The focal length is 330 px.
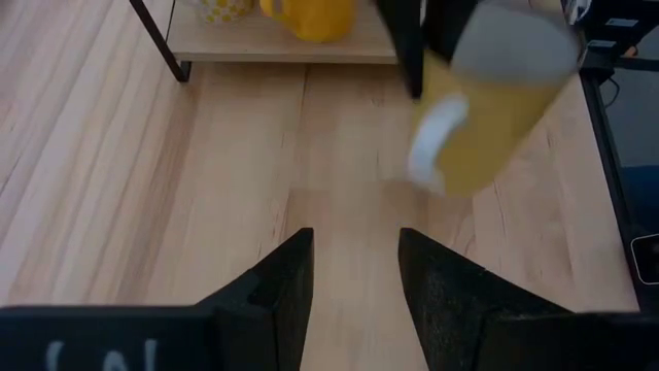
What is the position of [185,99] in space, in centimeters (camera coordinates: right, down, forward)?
(-16.3, -10.0, 37.0)

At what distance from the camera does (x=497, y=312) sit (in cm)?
5.8

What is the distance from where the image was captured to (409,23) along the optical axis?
7.01 inches

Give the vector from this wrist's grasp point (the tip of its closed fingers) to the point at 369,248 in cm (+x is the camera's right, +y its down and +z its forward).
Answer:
(2.5, 3.8, 20.8)

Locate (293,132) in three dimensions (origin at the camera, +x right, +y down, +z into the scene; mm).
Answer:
(-41, -61, 361)

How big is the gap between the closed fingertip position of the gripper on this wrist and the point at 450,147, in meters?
0.11

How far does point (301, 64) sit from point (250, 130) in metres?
0.10

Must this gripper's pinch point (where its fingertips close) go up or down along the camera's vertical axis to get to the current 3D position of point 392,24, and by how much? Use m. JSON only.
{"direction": "up", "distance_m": 0.108}

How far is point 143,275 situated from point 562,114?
478 millimetres

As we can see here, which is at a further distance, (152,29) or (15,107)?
(15,107)

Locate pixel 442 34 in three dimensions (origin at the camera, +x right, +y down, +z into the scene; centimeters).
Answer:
(6.3, -8.8, 18.8)

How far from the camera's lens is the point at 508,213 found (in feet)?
1.11

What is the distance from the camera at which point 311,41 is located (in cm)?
35.0

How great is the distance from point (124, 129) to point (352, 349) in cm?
32.0

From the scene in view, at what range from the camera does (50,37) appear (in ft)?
1.29

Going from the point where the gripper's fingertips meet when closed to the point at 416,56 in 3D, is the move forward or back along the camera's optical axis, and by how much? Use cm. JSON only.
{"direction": "forward", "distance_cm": 8.2}

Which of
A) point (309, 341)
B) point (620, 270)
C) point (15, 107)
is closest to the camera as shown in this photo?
point (309, 341)

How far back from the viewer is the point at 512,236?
0.33 meters

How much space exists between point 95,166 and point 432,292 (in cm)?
37.0

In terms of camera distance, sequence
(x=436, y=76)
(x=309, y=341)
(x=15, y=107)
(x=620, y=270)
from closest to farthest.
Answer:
(x=436, y=76) < (x=309, y=341) < (x=620, y=270) < (x=15, y=107)

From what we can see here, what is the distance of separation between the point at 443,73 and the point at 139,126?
1.035 ft

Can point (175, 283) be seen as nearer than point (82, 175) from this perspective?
Yes

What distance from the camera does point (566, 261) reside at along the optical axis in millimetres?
322

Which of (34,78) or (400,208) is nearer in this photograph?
(400,208)

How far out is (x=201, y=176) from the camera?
336 mm

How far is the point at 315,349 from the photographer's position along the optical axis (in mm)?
283

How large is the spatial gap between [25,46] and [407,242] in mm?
510
